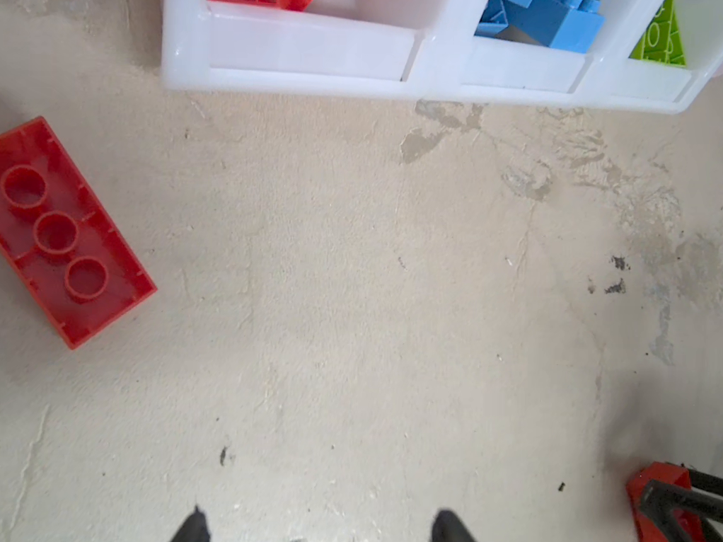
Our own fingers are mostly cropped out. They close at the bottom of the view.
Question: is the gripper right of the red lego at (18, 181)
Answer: Yes.

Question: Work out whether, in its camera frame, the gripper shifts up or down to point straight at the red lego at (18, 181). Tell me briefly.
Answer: Direction: up.

